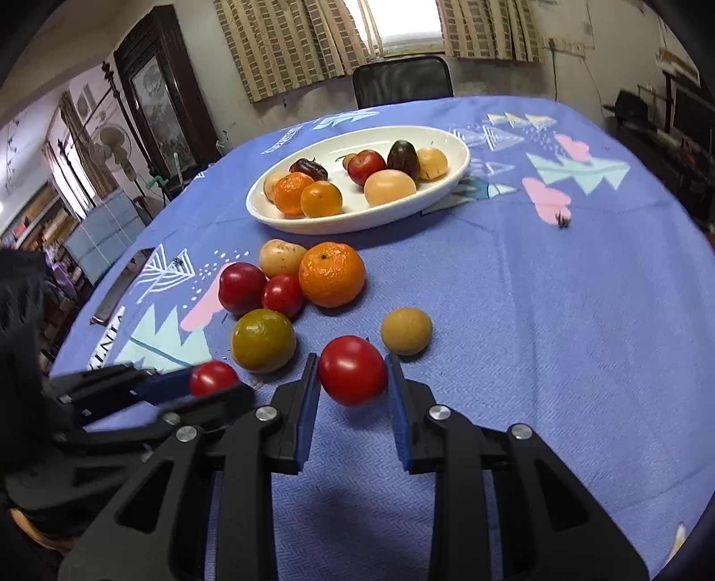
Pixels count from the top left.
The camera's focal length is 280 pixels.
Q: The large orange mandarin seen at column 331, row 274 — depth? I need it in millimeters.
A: about 171 mm
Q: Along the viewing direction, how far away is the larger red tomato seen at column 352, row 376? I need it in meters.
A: about 0.104 m
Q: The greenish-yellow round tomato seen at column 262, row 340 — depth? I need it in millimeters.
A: about 148 mm
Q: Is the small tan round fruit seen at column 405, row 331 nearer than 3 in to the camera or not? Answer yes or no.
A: no
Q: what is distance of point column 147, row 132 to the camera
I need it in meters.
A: about 1.253 m
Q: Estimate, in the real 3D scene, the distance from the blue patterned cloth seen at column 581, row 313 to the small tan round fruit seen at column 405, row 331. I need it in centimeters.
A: about 11.7 cm
